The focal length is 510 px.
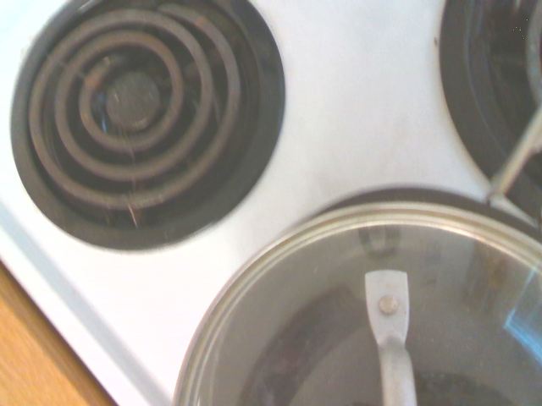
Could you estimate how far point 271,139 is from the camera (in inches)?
12.17

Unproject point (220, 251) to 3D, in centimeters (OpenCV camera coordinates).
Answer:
(-3.1, 3.2, 30.7)

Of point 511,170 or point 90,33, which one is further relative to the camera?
point 90,33

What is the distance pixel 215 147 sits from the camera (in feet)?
1.01

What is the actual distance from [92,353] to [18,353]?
0.140ft

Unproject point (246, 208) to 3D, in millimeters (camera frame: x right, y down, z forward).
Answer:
(-16, 6, 308)

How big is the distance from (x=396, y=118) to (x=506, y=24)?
8.0cm

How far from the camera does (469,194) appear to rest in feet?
0.95

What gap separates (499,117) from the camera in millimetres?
285

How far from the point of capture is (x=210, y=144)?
310mm

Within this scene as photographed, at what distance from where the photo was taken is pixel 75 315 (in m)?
0.31

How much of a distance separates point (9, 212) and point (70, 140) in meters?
0.06

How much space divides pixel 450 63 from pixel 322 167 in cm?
9.4

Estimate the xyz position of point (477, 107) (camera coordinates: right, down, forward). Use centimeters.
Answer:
(11.3, -5.0, 28.5)

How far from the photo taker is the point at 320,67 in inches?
12.38

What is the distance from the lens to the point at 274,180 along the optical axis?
1.011 feet

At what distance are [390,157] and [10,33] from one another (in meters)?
0.27

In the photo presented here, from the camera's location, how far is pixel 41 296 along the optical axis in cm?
31.7

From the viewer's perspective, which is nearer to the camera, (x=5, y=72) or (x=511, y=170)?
(x=511, y=170)

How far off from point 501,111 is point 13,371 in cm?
31.6
